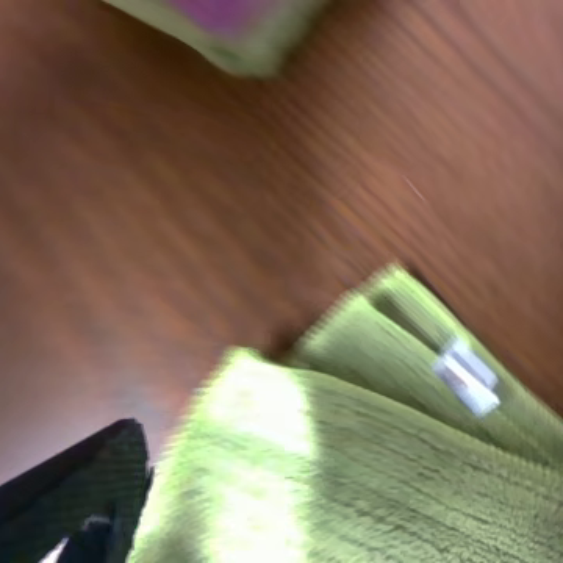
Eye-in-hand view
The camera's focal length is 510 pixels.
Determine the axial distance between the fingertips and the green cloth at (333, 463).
4.7cm
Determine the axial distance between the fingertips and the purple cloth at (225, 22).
11.9cm
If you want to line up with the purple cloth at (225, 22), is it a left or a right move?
left
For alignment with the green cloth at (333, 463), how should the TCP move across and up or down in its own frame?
0.7cm left and 4.6cm down
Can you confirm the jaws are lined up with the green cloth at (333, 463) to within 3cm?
no
